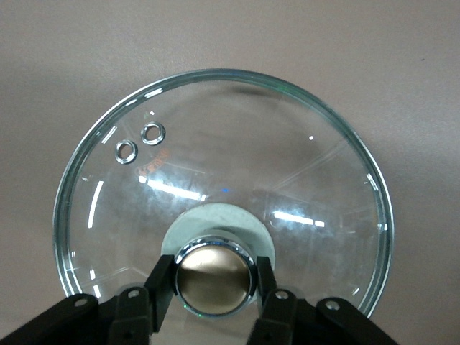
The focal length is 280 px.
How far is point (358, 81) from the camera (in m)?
0.227
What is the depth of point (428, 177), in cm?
23.8
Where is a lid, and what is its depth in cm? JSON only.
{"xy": [240, 145], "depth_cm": 23.0}
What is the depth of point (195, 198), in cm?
23.2
